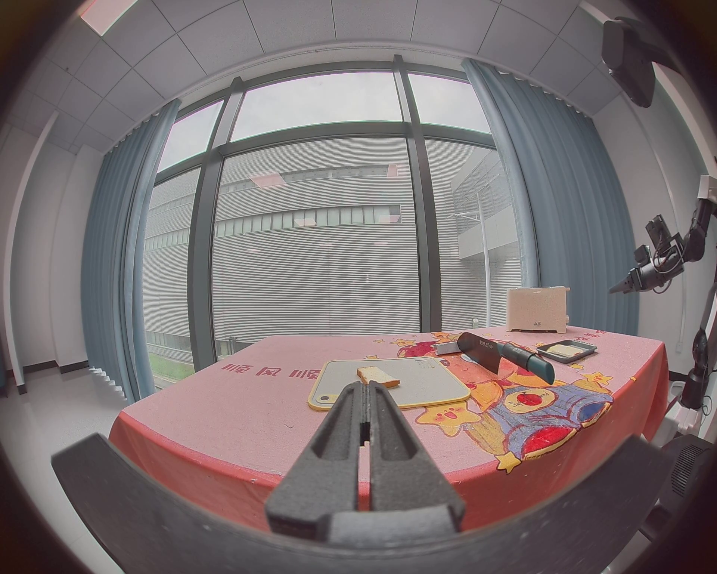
What distance is the point at (435, 336) from the camera at? Reply in plain English.
65.2 centimetres.
please estimate depth for the point at (446, 313)
Reply in plain English.
The depth is 107.1 centimetres.
depth from camera for the point at (506, 204)
Reply in plain English.
Close to 105.7 centimetres.
From the camera's viewpoint, is the point at (285, 347) closer in than the point at (272, 260)?
Yes.
